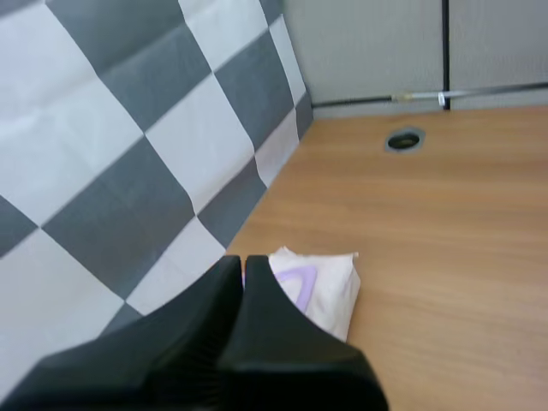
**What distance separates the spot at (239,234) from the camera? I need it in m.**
Close to 0.579 metres.

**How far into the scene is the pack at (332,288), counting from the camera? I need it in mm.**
360 millimetres.

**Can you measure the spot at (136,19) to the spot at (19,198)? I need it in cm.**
Around 24.4 centimetres.

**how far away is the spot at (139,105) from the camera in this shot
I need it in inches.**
It's roughly 16.0 inches from the lens.

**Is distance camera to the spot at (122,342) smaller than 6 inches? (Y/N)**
Y

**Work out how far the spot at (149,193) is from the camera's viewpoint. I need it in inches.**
Estimated at 16.8 inches.

